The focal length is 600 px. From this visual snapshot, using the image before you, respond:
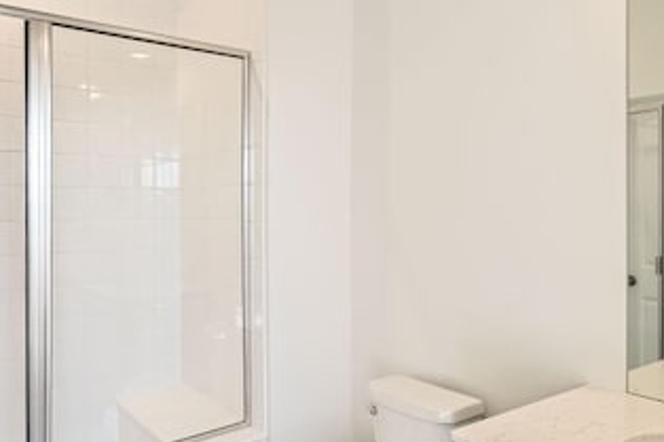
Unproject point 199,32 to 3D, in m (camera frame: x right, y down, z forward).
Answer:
(-0.61, -0.89, 2.89)

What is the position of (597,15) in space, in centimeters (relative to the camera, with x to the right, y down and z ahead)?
(75, -58, 163)

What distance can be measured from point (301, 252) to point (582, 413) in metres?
1.32

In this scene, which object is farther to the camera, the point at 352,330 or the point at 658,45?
the point at 352,330

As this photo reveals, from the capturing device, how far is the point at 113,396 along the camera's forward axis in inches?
107

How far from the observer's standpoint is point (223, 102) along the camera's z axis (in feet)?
8.50

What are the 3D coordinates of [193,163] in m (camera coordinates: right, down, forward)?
(-0.62, -0.26, 2.83)

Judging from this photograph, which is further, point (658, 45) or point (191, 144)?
point (191, 144)

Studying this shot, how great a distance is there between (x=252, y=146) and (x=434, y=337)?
3.44 ft

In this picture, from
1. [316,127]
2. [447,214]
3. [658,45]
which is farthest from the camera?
[316,127]

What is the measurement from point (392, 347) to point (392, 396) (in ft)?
1.24

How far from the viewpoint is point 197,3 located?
289 cm

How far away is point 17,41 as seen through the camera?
8.71 ft

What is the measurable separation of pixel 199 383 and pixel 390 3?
6.07ft

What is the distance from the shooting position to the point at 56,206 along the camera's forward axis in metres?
2.46

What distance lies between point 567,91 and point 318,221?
1176 millimetres

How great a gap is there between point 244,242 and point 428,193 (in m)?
0.81

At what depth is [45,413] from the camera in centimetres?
212

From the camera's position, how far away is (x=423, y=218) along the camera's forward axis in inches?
87.1

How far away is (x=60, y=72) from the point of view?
2370 mm

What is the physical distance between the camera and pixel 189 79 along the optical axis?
2.69 meters

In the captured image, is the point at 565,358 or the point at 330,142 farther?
the point at 330,142

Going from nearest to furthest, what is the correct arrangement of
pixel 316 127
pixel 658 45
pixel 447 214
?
pixel 658 45, pixel 447 214, pixel 316 127
